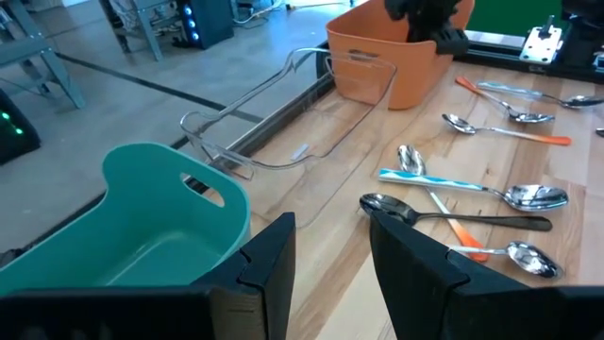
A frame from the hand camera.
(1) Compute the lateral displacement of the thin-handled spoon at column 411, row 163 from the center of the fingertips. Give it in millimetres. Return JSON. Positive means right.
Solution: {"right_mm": 125}
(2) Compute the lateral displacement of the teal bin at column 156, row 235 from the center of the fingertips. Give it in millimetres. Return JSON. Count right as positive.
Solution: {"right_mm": -180}
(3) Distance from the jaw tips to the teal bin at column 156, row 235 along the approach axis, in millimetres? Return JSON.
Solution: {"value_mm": 204}
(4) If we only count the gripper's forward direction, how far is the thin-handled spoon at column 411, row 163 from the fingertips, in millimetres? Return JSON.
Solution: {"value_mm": 274}
